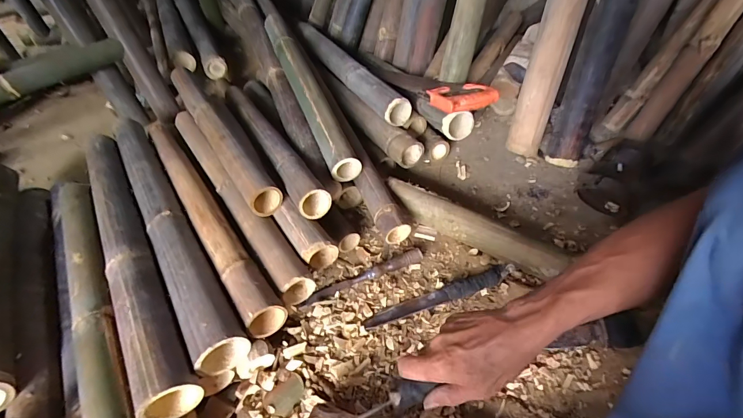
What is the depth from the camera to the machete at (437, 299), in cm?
63.2
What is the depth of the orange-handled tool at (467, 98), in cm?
75.8
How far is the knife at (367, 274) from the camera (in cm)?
67.6
